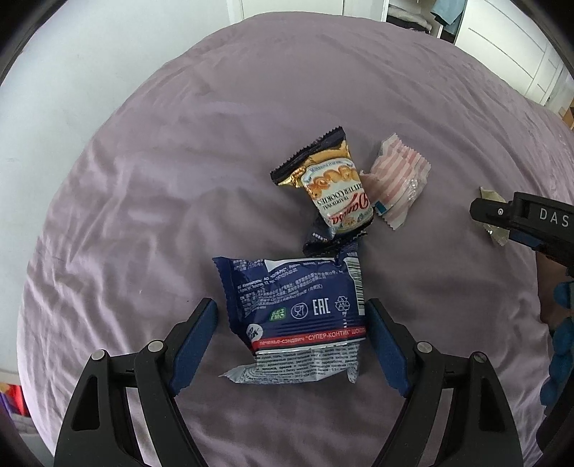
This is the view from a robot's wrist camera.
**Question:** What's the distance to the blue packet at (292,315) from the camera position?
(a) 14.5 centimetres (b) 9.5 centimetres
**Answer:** (b) 9.5 centimetres

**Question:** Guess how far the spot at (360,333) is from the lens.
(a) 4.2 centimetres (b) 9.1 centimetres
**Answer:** (b) 9.1 centimetres

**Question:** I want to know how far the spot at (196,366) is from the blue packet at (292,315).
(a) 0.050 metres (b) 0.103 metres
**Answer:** (a) 0.050 metres

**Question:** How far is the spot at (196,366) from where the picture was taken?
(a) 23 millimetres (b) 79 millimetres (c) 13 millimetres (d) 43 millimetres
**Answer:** (b) 79 millimetres

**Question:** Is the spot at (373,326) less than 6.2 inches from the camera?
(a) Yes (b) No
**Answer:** (a) Yes

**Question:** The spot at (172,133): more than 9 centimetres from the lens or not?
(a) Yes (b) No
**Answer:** (a) Yes

